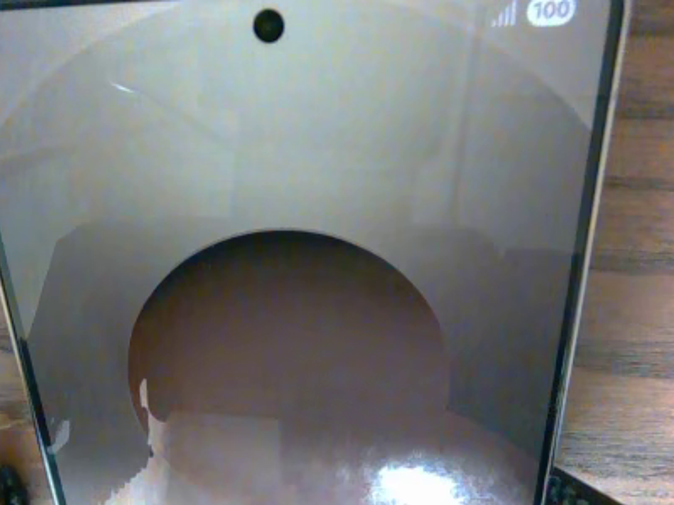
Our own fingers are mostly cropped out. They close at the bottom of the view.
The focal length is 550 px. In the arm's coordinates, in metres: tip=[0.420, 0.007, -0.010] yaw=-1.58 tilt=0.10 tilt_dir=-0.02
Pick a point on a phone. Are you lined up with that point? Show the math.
Phone: pixel (287, 175)
Going straight down, the gripper lands at: (276, 497)
Offset right in the picture ≈ 0.001 m
Offset up in the picture ≈ 0.056 m
Picture right, in the arm's axes = (cos(yaw), sin(yaw)) = (cos(-1.58), sin(-1.58)) = (-0.009, -1.000)
Picture up, in the arm's axes = (-sin(yaw), cos(yaw)) = (1.000, -0.009)
Move = offset right · picture right + offset up · picture up = 0.001 · (-0.009, -1.000) + 0.056 · (1.000, -0.009) = (0.056, -0.002) m
New position = tip + move = (0.420, 0.007) + (0.056, -0.002) = (0.476, 0.005) m
Distance to move = √(0.056² + (-0.002)²) = 0.056 m
Lined up (within 0.02 m)? 0.056 ≥ 0.02, so no
